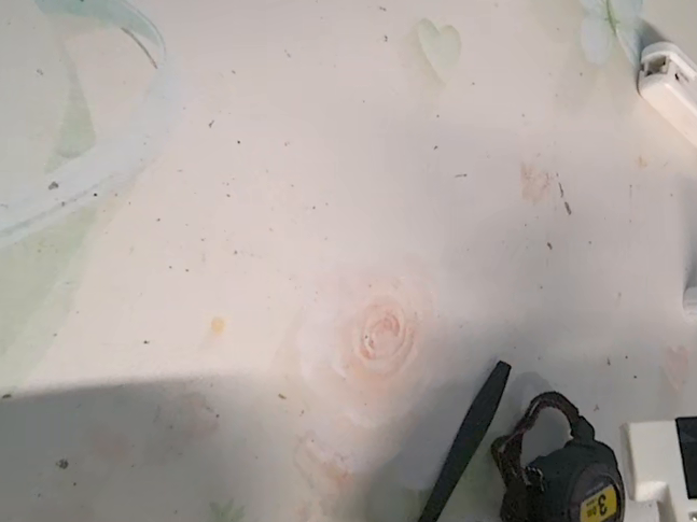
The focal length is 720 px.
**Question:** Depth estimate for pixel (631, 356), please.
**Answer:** Approximately 20 inches.

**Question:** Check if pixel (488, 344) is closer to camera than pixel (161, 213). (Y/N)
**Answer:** N.

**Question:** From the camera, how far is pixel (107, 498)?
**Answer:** Approximately 11 inches.

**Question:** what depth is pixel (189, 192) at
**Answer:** Approximately 12 inches.

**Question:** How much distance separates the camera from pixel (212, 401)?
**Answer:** Approximately 12 inches.

